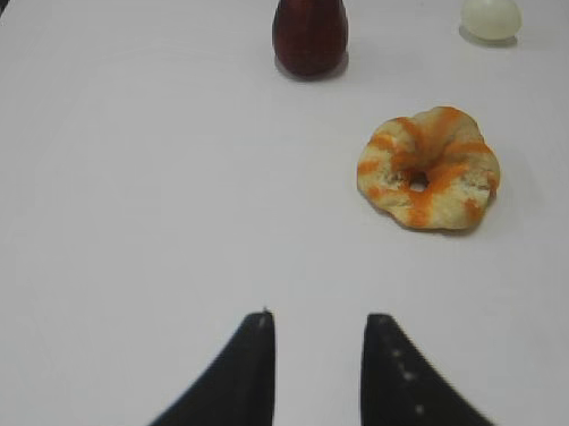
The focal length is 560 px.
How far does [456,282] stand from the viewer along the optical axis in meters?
0.370

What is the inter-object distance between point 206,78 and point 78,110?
0.109 meters

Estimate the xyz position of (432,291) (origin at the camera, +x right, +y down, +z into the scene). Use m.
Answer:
(0.098, 0.052, 0.366)

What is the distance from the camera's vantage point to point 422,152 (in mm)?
411

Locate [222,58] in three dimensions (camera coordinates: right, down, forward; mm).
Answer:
(-57, -142, 515)

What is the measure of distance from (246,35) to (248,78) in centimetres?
6.6

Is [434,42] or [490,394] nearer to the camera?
[490,394]

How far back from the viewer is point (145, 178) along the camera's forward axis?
42.1 centimetres

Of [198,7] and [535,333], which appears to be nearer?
[535,333]

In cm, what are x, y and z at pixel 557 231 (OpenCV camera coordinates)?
(19.8, 1.4, 39.9)

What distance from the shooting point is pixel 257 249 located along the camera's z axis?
0.383m

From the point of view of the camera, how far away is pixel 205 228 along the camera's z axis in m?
0.393

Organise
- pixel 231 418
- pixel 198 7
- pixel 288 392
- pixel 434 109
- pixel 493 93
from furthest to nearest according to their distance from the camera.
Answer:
pixel 198 7
pixel 493 93
pixel 434 109
pixel 288 392
pixel 231 418

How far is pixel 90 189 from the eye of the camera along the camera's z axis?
41.3 cm

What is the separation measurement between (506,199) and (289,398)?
0.731ft

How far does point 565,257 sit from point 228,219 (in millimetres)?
238

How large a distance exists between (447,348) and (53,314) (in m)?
0.243

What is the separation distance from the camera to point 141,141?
1.460 ft

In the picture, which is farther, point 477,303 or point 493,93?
point 493,93

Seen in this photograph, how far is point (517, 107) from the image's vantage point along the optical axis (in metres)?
0.484

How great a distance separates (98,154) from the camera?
43.4 cm

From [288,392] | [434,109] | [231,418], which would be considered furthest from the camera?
[434,109]

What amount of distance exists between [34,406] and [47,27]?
0.366m
